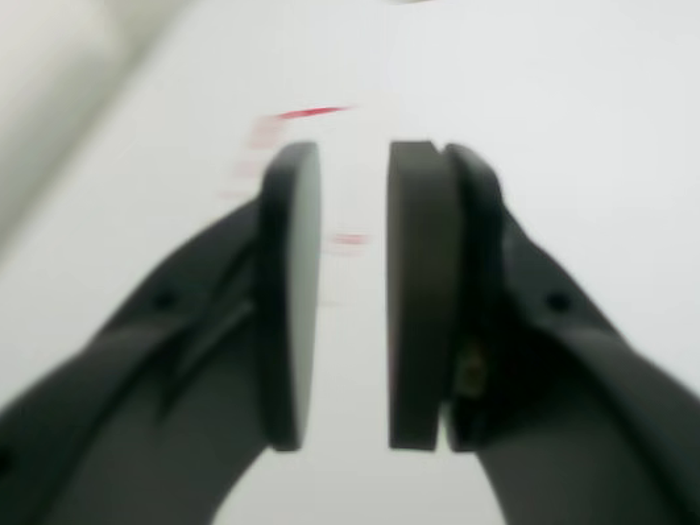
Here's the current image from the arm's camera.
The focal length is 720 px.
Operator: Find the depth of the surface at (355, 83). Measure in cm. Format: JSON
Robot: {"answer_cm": 42.7}
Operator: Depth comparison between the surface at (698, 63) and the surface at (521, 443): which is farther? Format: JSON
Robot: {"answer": "surface at (698, 63)"}
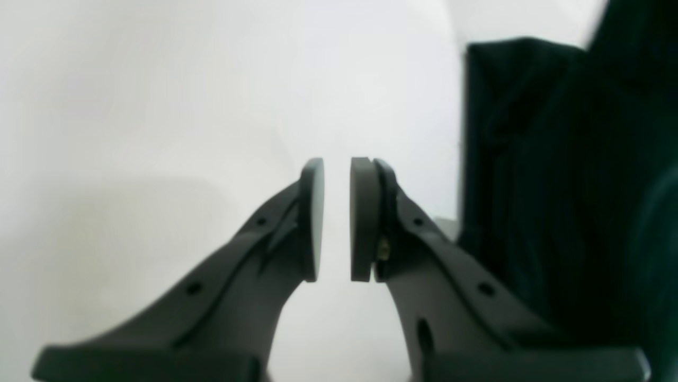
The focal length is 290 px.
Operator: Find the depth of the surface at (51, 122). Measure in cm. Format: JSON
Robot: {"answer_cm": 14.9}
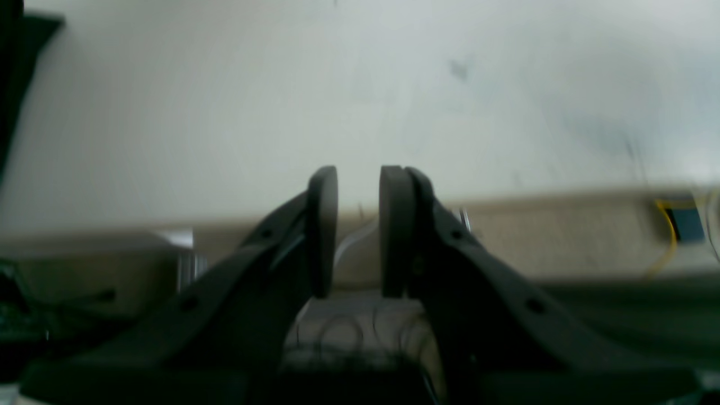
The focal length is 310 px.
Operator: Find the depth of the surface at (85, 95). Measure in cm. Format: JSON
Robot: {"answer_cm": 22.9}
